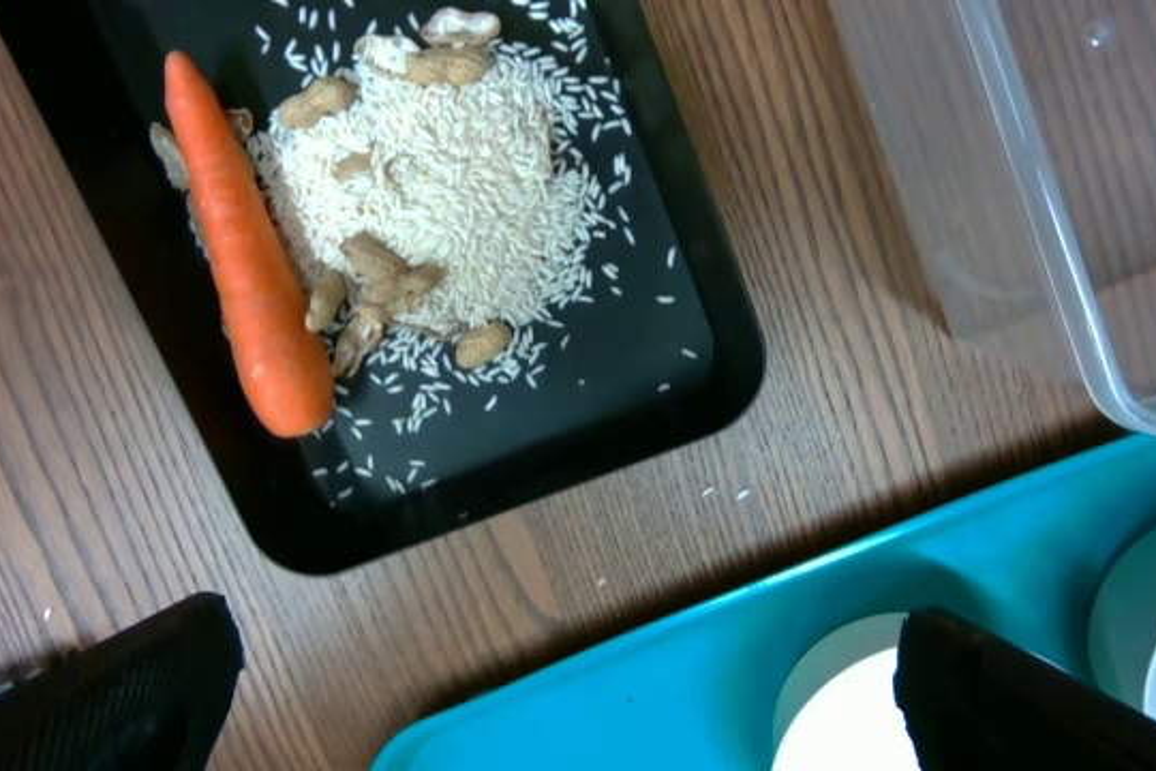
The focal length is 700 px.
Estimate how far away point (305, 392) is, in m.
0.245
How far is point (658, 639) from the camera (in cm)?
27.9
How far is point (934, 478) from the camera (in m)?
0.267
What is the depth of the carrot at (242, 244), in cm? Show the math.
Actual size: about 13.6 cm
Endpoints: (178, 52), (305, 432)
Size in pixels = sqrt((305 - 178)^2 + (432 - 52)^2) = 401 px
Distance = focal length * actual size / size in pixels = 700 * 13.6 / 401 = 23.7 cm
